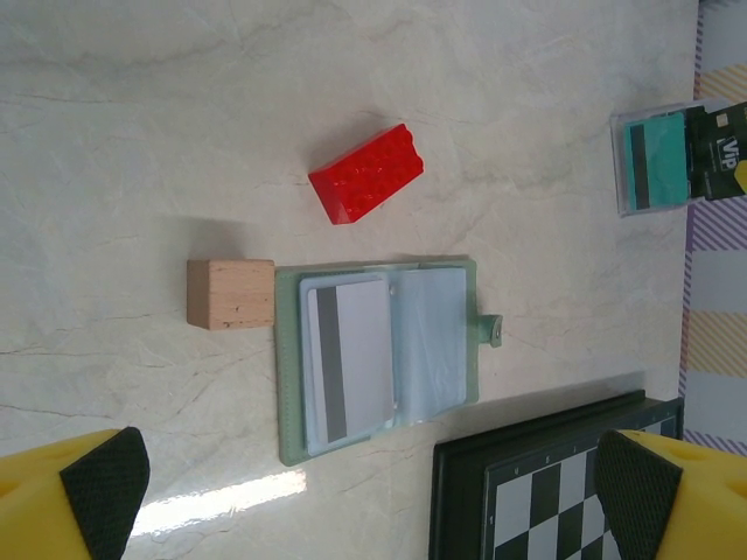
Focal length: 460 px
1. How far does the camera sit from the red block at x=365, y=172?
24.9 centimeters
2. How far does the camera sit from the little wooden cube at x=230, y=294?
19.3 centimeters
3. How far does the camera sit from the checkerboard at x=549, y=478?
33.6 centimeters
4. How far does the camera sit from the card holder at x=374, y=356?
27.0 centimeters
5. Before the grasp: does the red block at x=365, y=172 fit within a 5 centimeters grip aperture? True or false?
true
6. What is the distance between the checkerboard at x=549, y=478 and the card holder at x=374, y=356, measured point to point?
17.9 centimeters
